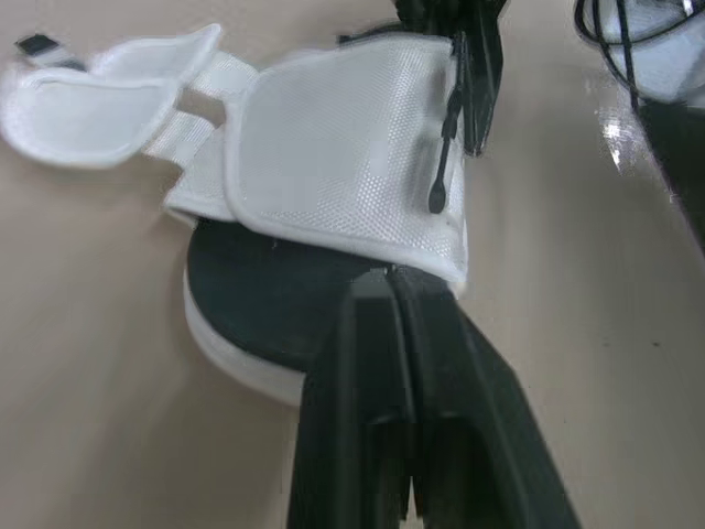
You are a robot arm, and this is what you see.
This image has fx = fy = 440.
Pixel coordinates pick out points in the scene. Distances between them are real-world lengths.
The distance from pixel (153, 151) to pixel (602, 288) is 180 mm.
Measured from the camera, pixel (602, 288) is 160 mm away.
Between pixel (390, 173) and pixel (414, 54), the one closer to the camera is pixel (390, 173).
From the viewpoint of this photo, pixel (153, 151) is 170 mm away.
